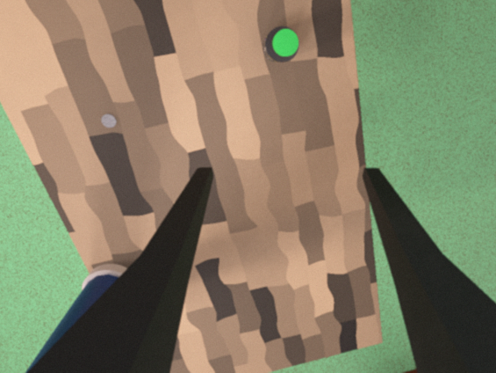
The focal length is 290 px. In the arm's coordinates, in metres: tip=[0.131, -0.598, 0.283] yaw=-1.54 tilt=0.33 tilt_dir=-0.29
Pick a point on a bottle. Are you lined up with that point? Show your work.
Bottle: at (281, 45)
Going straight down, the gripper lands at: (257, 92)
Error right in the image ≈ 0.026 m
Error up in the image ≈ 0.065 m
Image right, in the arm's axes = (cos(yaw), sin(yaw)) = (cos(-1.54), sin(-1.54)) = (0.031, -1.000)
Image up, in the arm's axes = (-sin(yaw), cos(yaw)) = (1.000, 0.031)
Move = error right · image right + error up · image up = 0.026 · (0.031, -1.000) + 0.065 · (1.000, 0.031) = (0.066, -0.024) m
Goal = tip + move = (0.131, -0.598) + (0.066, -0.024) = (0.197, -0.622) m
Distance to move = √(0.066² + (-0.024)²) = 0.070 m
Lined up (within 0.02 m)? 0.070 ≥ 0.02, so no
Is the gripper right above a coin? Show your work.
Coin: at (109, 120)
Going straight down, the gripper lands at: (257, 92)
Error right in the image ≈ -0.231 m
Error up in the image ≈ -0.043 m
Image right, in the arm's axes = (cos(yaw), sin(yaw)) = (cos(-1.54), sin(-1.54)) = (0.031, -1.000)
Image up, in the arm's axes = (-sin(yaw), cos(yaw)) = (1.000, 0.031)
Move = error right · image right + error up · image up = -0.231 · (0.031, -1.000) + (-0.043) · (1.000, 0.031) = (-0.050, 0.230) m
Goal = tip + move = (0.131, -0.598) + (-0.050, 0.230) = (0.081, -0.368) m
Distance to move = √((-0.050)² + 0.230²) = 0.235 m
Lined up (within 0.02 m)? 0.235 ≥ 0.02, so no
